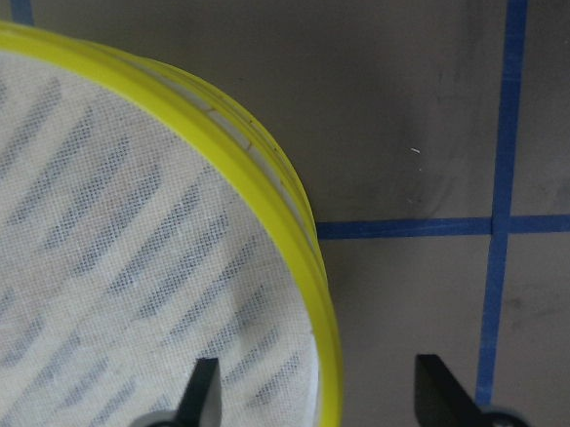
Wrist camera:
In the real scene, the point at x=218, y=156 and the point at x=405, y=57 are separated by 149 mm, point to point.
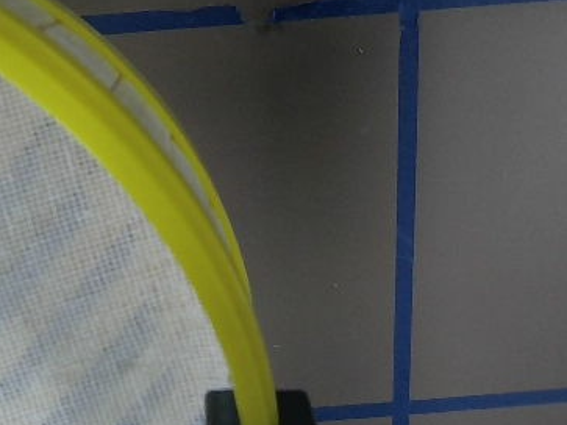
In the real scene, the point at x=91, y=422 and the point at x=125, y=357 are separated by 20 mm, point to point.
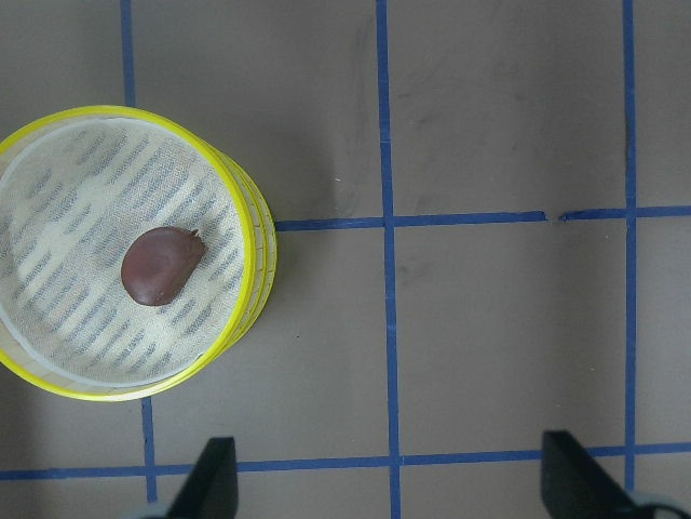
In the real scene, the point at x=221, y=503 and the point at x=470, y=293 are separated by 394 mm, point to point.
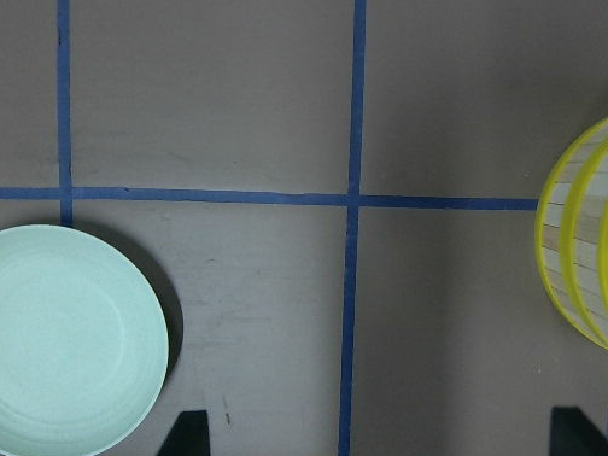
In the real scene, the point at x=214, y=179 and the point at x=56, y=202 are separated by 136 mm, point to point.
